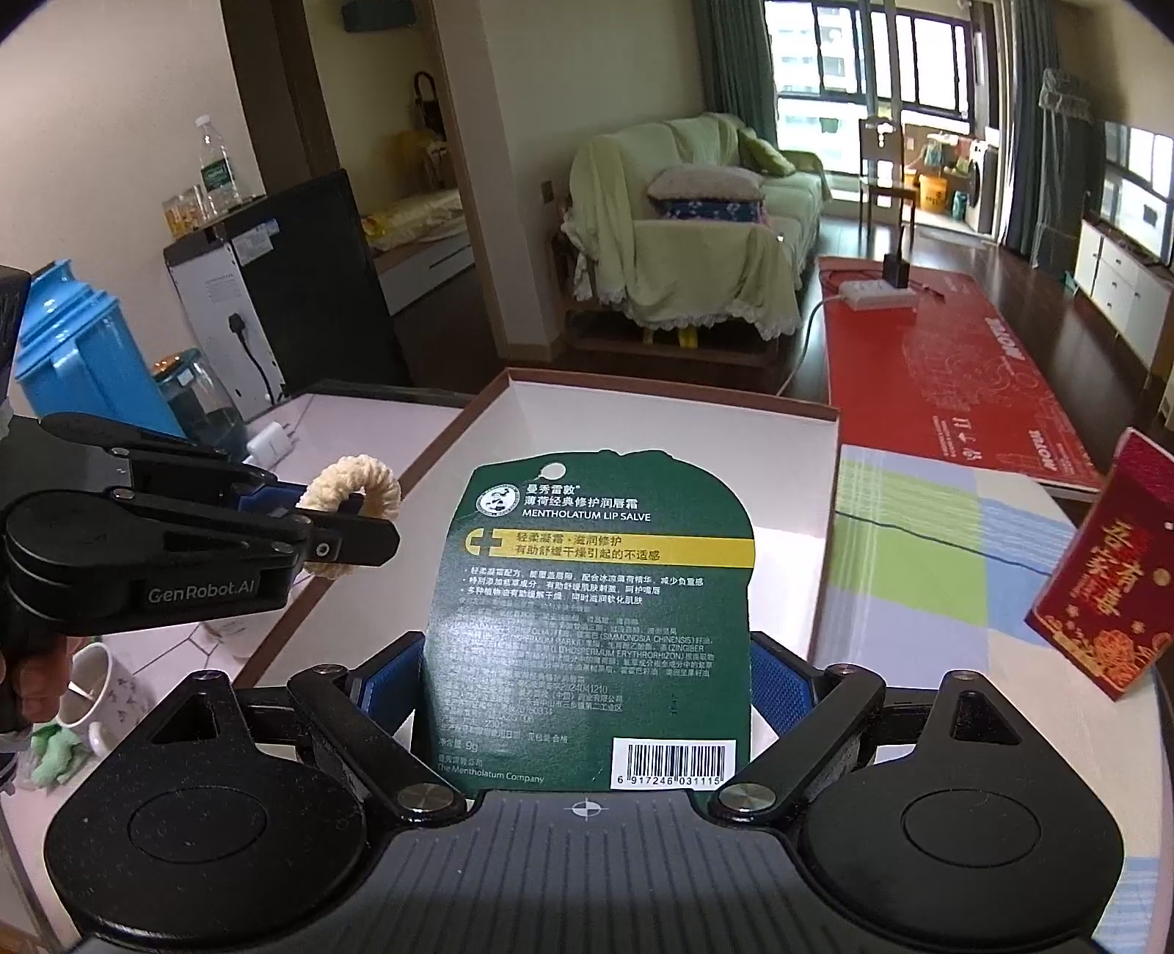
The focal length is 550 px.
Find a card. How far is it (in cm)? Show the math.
Pixel: (598, 587)
Edge pixels: (429, 620), (749, 626)
Size in the image = √((749 − 429)² + (626 − 620)²) = 320 px
Actual size ≈ 7.9 cm
Depth = focal length × actual size / size in the image = 550 × 7.9 / 320 = 13.6 cm
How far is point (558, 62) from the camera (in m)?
1.719
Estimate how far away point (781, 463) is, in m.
0.361
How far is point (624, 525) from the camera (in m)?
0.145
